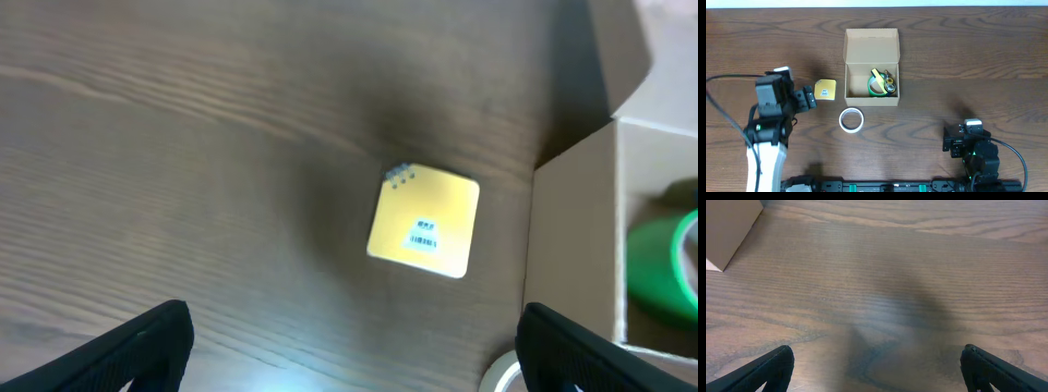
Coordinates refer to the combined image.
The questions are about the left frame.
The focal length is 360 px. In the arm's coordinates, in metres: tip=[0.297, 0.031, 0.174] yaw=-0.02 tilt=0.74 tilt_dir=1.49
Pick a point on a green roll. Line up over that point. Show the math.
Green roll: at (665, 272)
Spot straight below the gripper: (335, 306)
Offset right in the image ≈ 0.228 m
Offset up in the image ≈ 0.027 m
Image right, in the arm's axes = (cos(yaw), sin(yaw)) = (cos(-0.02), sin(-0.02)) = (1.000, -0.020)
Image up, in the arm's axes = (-sin(yaw), cos(yaw)) = (0.020, 1.000)
Move = offset right · image right + offset up · image up = 0.228 · (1.000, -0.020) + 0.027 · (0.020, 1.000) = (0.229, 0.022) m
Target = tip + move = (0.297, 0.031) + (0.229, 0.022) = (0.526, 0.053) m
Length of the move = √(0.229² + 0.022²) = 0.230 m
Already lined up (within 0.02 m)? 0.230 ≥ 0.02, so no
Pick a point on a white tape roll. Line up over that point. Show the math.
White tape roll: at (500, 375)
Spot straight below the gripper: (335, 306)
Offset right in the image ≈ 0.115 m
Offset up in the image ≈ -0.044 m
Image right, in the arm's axes = (cos(yaw), sin(yaw)) = (cos(-0.02), sin(-0.02)) = (1.000, -0.020)
Image up, in the arm's axes = (-sin(yaw), cos(yaw)) = (0.020, 1.000)
Move = offset right · image right + offset up · image up = 0.115 · (1.000, -0.020) + (-0.044) · (0.020, 1.000) = (0.114, -0.046) m
Target = tip + move = (0.297, 0.031) + (0.114, -0.046) = (0.411, -0.015) m
Length of the move = √(0.114² + (-0.046)²) = 0.123 m
Already lined up (within 0.02 m)? 0.123 ≥ 0.02, so no
